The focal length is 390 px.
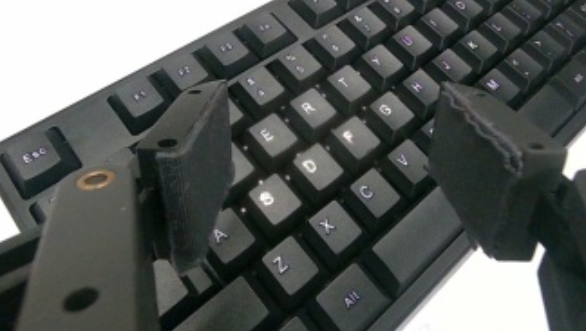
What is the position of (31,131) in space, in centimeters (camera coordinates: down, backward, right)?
(-1.2, -13.4, -8.8)

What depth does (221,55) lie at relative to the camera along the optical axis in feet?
0.49

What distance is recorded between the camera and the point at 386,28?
0.16 meters

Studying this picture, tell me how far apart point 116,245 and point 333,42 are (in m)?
0.12

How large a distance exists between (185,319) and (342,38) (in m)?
0.12

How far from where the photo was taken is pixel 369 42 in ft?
0.53

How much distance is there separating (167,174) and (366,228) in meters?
0.08

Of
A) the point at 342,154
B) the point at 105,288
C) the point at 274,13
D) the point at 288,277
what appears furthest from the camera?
the point at 274,13

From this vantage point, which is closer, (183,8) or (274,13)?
(274,13)

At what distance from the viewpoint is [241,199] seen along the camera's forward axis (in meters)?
0.13

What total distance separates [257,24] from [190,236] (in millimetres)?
105

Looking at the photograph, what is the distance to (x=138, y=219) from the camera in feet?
0.22

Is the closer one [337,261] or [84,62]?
[337,261]

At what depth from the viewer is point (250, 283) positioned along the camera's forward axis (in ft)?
0.39

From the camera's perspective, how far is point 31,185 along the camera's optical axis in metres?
0.12

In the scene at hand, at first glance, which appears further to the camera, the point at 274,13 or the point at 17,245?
the point at 274,13

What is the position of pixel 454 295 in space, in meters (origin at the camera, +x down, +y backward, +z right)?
(0.046, -0.139, 0.058)

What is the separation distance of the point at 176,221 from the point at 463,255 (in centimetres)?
10.1

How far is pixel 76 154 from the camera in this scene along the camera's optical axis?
13.3 centimetres

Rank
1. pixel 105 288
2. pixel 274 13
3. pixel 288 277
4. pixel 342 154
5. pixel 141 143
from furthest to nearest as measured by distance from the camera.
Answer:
1. pixel 274 13
2. pixel 342 154
3. pixel 288 277
4. pixel 141 143
5. pixel 105 288

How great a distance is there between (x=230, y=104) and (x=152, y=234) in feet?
0.24

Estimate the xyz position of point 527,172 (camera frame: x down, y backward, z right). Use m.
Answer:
(0.001, -0.068, 0.042)

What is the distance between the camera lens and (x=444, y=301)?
0.14 meters
